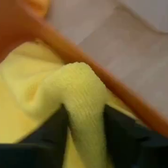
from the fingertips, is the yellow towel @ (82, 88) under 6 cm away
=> Yes
